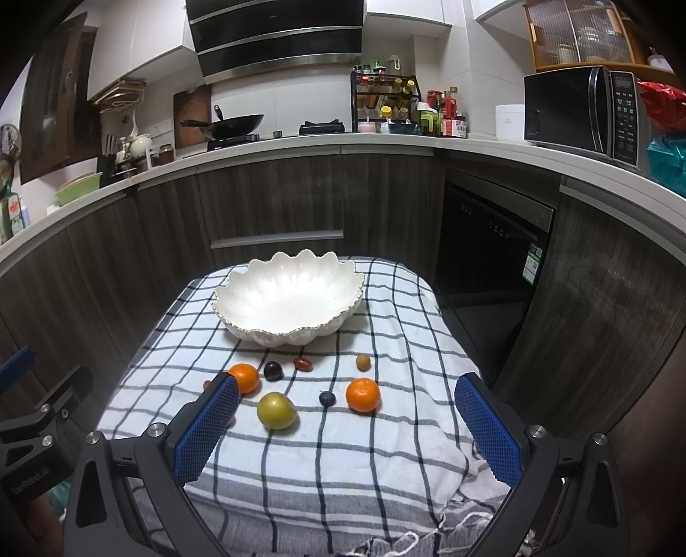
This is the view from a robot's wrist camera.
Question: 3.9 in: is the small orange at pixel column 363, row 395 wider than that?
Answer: no

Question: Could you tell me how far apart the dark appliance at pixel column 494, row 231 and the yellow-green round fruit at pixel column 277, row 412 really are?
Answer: Straight line: 657 mm.

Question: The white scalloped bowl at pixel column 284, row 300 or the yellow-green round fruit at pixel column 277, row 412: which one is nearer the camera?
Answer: The closer one is the yellow-green round fruit.

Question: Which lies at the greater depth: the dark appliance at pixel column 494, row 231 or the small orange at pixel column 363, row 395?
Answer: The farther one is the dark appliance.

